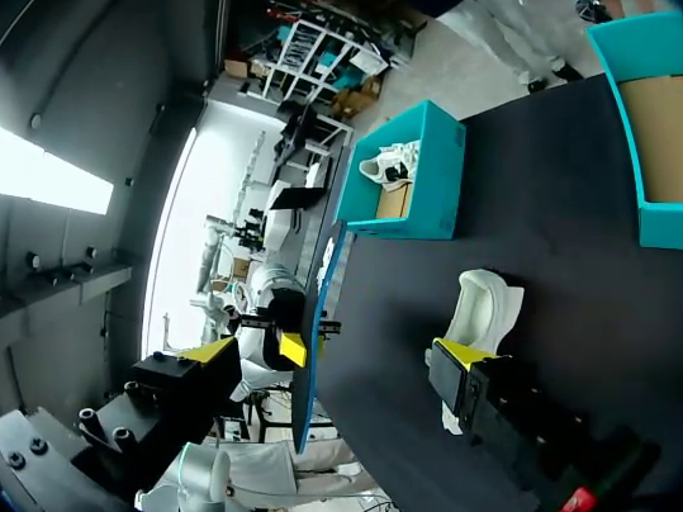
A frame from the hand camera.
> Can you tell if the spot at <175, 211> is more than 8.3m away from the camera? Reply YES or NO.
NO
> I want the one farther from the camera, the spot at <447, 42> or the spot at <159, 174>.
the spot at <159, 174>
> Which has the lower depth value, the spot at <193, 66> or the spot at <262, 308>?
the spot at <262, 308>
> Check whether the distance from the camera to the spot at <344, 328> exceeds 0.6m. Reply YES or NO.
YES
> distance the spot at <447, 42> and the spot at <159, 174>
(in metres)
4.80m
